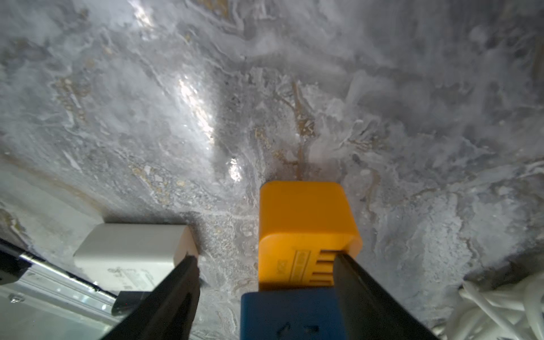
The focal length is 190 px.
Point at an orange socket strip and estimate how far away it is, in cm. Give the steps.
Position in the image: (306, 222)
Opposite edges: (259, 235), (359, 235)
Apparent size = 359 − 259 = 100 px
Physical size ≈ 4.3 cm
Depth = focal length × physical size ÷ apparent size = 190 × 4.3 ÷ 100 = 8.2 cm
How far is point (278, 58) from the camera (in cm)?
7.2
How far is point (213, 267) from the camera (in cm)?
16.7
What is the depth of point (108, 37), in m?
0.068
